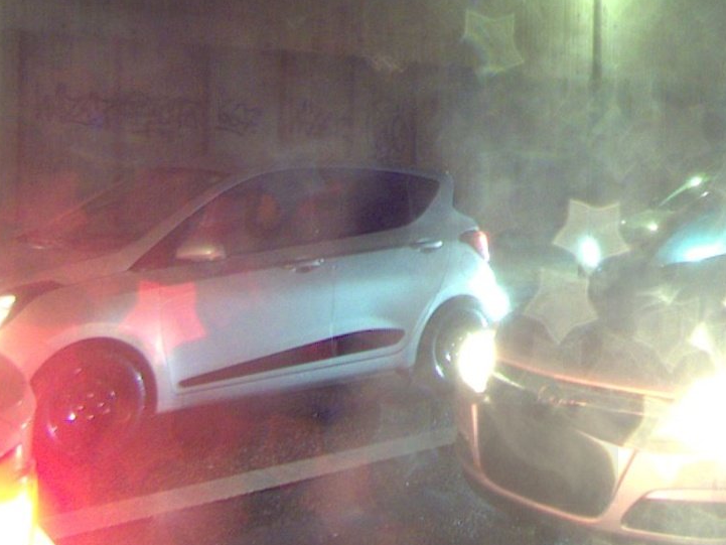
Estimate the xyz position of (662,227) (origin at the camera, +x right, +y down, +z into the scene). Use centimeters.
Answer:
(151, -21, 492)

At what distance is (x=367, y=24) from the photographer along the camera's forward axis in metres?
13.3

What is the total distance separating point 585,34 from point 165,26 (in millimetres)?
7259

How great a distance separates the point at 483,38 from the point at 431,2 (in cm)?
108

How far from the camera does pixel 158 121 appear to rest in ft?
38.7

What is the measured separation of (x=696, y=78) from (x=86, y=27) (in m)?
11.3

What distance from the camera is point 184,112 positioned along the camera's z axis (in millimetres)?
11947

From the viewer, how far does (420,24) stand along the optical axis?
1384 cm

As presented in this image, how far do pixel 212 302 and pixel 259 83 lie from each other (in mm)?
7463

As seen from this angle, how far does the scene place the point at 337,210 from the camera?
19.3 ft

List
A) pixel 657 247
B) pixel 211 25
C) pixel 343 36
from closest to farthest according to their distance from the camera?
pixel 657 247 → pixel 211 25 → pixel 343 36

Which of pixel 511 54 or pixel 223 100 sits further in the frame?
pixel 511 54

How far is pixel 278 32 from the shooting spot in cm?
1255

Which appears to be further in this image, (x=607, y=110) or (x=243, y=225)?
(x=607, y=110)

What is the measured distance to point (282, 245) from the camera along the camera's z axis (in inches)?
223

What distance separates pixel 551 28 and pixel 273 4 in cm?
504

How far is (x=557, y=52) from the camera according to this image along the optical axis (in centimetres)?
1547

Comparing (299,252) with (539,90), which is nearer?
(299,252)

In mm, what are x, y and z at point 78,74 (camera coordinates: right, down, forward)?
(-3086, -2097, 11197)

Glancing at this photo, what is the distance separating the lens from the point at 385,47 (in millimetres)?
13527

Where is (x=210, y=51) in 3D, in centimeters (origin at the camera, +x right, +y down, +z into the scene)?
(-180, -254, 1204)

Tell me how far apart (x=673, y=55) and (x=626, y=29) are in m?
1.41

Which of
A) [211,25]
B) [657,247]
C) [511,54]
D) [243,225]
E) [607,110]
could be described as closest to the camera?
[657,247]
